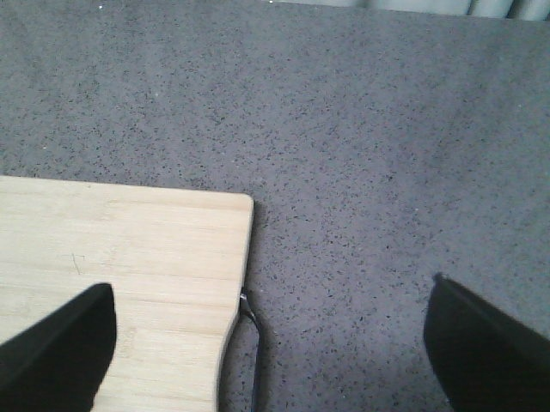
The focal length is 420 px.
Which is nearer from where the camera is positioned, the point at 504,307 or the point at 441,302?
the point at 441,302

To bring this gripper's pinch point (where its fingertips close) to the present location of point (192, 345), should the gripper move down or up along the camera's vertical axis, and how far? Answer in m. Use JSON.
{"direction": "down", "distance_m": 0.066}

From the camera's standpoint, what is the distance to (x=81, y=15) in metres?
0.530

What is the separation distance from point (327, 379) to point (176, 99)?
0.310m

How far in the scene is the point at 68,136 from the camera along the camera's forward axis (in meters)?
0.412

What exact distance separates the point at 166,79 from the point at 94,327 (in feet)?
1.324

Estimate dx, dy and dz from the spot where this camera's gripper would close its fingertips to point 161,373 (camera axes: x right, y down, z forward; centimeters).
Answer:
(-7.5, 8.1, 15.3)

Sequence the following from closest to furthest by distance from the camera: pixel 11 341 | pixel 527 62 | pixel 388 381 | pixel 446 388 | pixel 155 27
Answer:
1. pixel 11 341
2. pixel 446 388
3. pixel 388 381
4. pixel 527 62
5. pixel 155 27

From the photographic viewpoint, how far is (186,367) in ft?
0.891

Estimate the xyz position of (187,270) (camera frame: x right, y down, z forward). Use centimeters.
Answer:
(-6.7, 5.5, 31.1)

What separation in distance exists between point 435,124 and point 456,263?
0.155m

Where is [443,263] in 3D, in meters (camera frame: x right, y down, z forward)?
(0.131, 0.052, 0.334)

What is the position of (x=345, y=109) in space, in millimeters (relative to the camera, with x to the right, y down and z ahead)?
(69, -91, 436)

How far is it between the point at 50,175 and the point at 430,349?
1.212 ft

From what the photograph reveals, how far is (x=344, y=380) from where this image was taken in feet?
0.931

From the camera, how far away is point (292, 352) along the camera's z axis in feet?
0.964

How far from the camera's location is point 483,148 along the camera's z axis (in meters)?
0.404

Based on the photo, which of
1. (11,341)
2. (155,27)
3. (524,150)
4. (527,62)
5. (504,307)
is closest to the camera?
(11,341)

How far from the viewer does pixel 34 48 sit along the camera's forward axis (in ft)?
1.610

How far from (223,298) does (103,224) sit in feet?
0.384

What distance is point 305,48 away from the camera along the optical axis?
49.4 centimetres

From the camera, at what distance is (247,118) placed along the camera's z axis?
0.428 m

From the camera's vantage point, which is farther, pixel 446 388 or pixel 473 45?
pixel 473 45

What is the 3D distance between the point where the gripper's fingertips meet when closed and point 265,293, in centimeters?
20.6

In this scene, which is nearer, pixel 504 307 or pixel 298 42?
pixel 504 307

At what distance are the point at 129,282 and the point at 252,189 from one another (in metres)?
0.129

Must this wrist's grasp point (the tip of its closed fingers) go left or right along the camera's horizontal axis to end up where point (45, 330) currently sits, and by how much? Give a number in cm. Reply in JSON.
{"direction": "left", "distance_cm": 4.8}
